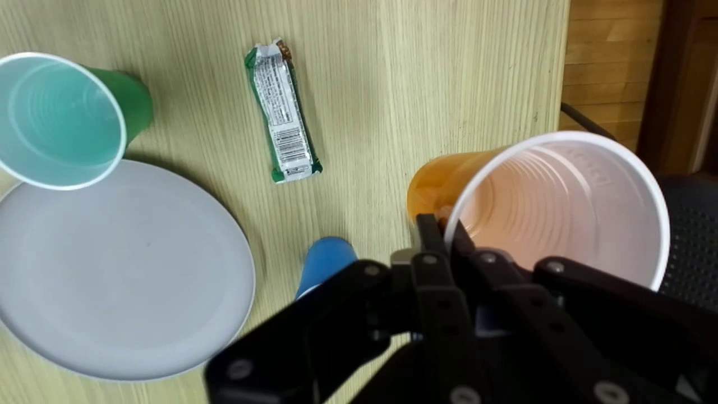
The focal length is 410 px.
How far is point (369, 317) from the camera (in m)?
0.122
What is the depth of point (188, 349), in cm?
48.8
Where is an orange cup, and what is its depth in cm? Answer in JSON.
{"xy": [561, 208], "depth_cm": 19.6}
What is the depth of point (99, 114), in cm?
37.4
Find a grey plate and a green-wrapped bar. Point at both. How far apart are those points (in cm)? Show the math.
Grey plate: pixel (129, 269), depth: about 44.5 cm
Green-wrapped bar: pixel (283, 113), depth: about 38.9 cm
Gap in the image plane: about 23.6 cm
Depth gap = 44.5 - 38.9 = 5.6 cm
Total distance = sqrt(gap in the image plane^2 + depth gap^2) = sqrt(23.6^2 + 5.6^2) = 24.3 cm
